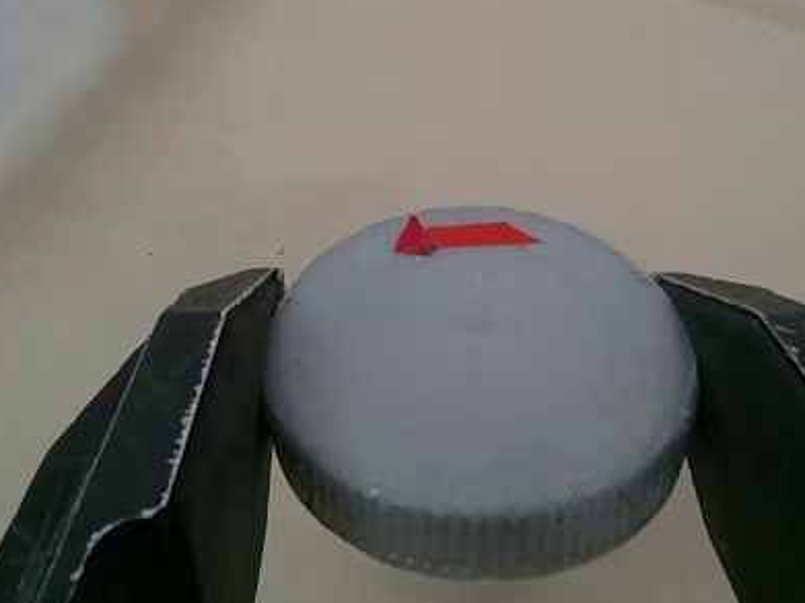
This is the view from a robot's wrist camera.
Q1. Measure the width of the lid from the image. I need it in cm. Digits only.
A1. 4.4

